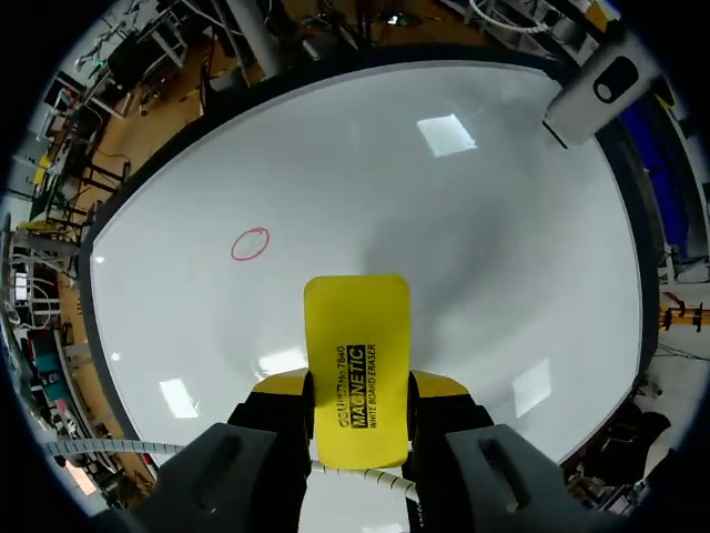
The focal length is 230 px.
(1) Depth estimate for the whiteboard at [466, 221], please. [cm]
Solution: 17.9 centimeters
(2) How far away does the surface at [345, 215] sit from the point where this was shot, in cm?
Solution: 18.4 centimeters
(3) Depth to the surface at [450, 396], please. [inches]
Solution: 2.9 inches
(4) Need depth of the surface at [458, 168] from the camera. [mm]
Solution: 181 millimeters
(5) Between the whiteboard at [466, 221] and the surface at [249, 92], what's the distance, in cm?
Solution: 29.2 centimeters
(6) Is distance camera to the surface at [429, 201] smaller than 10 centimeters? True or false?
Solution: false
